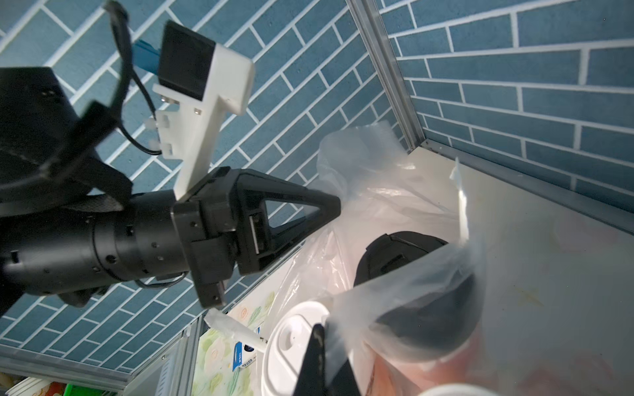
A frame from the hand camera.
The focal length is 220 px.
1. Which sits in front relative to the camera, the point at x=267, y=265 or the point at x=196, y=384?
the point at x=267, y=265
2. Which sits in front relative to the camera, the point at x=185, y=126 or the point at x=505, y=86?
the point at x=185, y=126
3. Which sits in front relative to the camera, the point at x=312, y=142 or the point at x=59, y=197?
the point at x=59, y=197
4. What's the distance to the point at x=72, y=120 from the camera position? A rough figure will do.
86 millimetres
